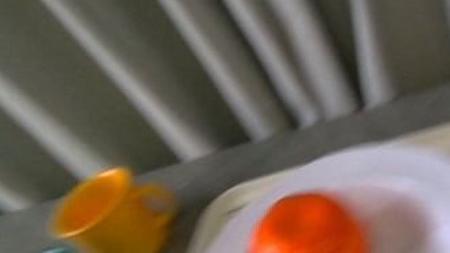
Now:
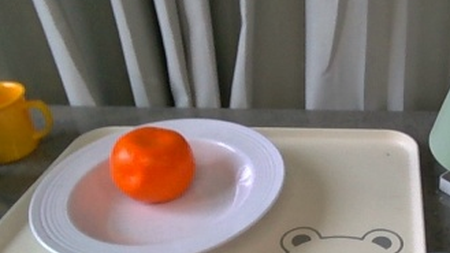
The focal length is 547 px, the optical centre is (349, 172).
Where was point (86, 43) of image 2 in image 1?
[176, 85]
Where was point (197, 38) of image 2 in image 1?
[302, 37]
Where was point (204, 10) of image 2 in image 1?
out of view
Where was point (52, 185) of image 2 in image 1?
out of view
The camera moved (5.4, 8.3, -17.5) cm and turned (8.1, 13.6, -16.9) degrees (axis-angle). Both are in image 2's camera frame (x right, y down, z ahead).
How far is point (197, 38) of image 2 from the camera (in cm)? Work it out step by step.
In image 1: (302, 37)
Lens distortion: small
With the camera's turn undone = (302, 37) rotated by (-8.1, -13.6, 16.9) degrees = (202, 85)
Shift in y = 85 - 38 = 47 px
Pixels from centre = 85 - 172 = -87 px
Depth = (focal length * move down - pixels from centre * move ahead) / shift = (547 * 8.3 - (-87) * (-17.5)) / 47 = (4540.1 - 1522.5) / 47 = 3017.6 / 47 = 64.2 cm
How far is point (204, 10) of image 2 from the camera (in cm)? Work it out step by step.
In image 1: out of view, so can't triangulate
Depth by eye ≈ 62.0 cm
